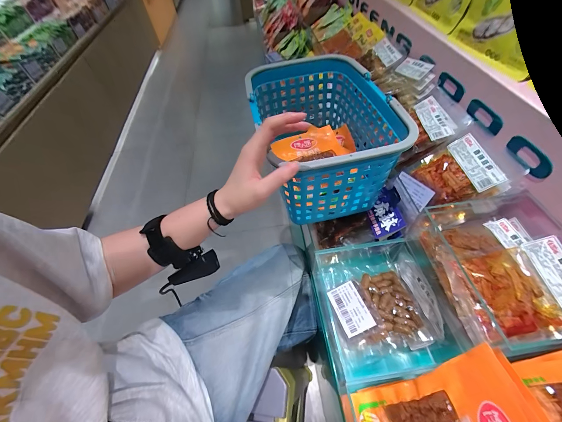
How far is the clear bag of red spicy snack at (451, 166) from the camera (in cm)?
46.5
